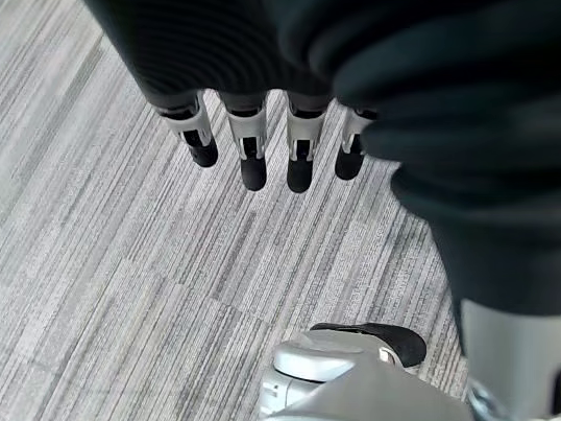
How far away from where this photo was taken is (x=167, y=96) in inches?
4.13

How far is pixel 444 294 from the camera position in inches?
20.52

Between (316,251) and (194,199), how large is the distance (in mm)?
244

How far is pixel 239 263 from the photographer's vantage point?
1.857 feet

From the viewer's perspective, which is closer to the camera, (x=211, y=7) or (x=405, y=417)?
(x=211, y=7)

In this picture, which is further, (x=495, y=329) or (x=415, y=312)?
(x=415, y=312)

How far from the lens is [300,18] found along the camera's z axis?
0.07 m

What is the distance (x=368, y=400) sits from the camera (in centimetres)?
16.4

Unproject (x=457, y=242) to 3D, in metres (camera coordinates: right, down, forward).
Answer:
(0.041, 0.008, 0.075)

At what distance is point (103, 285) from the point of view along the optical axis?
577 millimetres

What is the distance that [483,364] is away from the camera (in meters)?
0.09

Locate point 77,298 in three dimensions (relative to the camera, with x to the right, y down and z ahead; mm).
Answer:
(-358, 156, 575)

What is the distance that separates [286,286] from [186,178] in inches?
10.84

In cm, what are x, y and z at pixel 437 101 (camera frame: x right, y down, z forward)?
(3.3, -2.3, 7.1)

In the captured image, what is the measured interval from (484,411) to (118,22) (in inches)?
5.42

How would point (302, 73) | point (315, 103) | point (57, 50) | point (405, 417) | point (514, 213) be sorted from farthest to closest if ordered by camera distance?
point (57, 50) → point (405, 417) → point (315, 103) → point (302, 73) → point (514, 213)

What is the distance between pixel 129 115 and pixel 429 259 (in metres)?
0.62

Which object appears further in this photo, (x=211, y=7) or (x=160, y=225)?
(x=160, y=225)

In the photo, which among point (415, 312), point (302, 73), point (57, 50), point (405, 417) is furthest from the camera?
point (57, 50)

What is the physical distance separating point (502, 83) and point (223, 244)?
0.54 meters

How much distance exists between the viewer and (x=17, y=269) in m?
0.60

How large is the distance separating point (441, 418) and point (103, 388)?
22.39 inches

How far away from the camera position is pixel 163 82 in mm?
93
